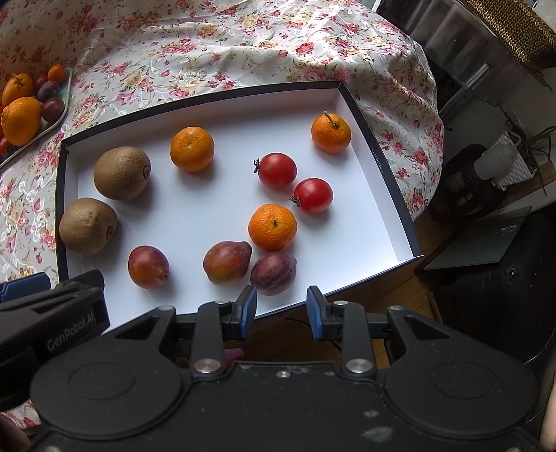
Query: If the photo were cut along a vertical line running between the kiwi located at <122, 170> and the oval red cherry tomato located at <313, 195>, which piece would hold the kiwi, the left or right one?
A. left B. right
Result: A. left
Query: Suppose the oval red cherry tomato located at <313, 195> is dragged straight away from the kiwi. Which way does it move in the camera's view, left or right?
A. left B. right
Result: B. right
